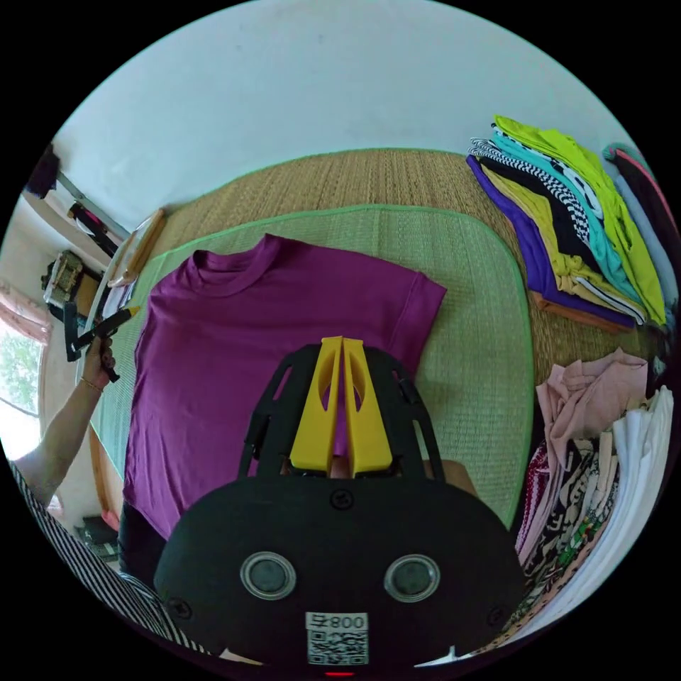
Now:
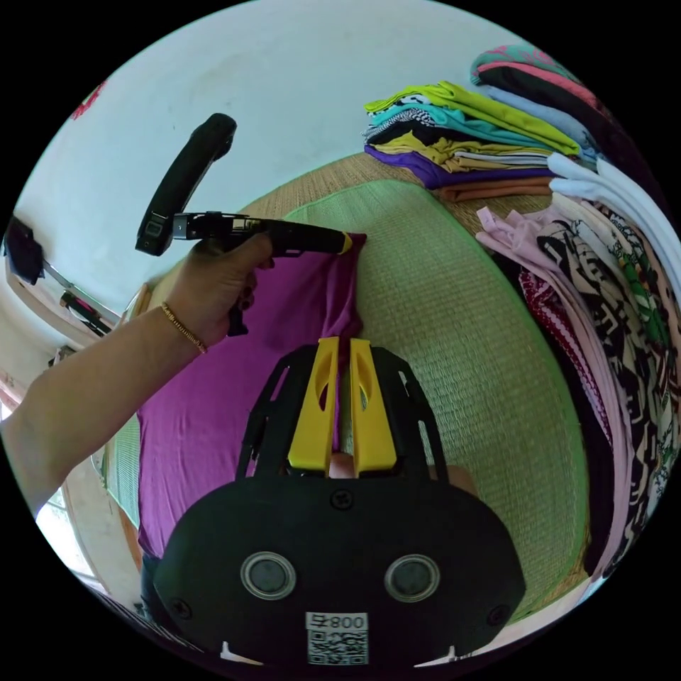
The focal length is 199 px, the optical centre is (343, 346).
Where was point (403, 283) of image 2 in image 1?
[453, 402]
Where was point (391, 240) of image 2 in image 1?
[464, 335]
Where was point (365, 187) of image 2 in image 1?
[457, 220]
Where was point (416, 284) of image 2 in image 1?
[463, 409]
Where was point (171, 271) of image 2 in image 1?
[193, 201]
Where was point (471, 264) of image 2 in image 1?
[515, 407]
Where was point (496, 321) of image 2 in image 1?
[500, 470]
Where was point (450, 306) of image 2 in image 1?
[477, 444]
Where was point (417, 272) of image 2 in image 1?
[470, 395]
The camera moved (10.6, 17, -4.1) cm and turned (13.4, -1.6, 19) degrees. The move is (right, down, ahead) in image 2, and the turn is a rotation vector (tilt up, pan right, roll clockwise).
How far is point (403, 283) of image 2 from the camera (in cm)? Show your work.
Match in image 1: (453, 402)
Lens distortion: too large to triangulate
Estimated depth ≈ 27.3 cm
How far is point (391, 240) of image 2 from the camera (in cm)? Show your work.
Match in image 1: (464, 335)
Lens distortion: too large to triangulate
Estimated depth ≈ 31.6 cm
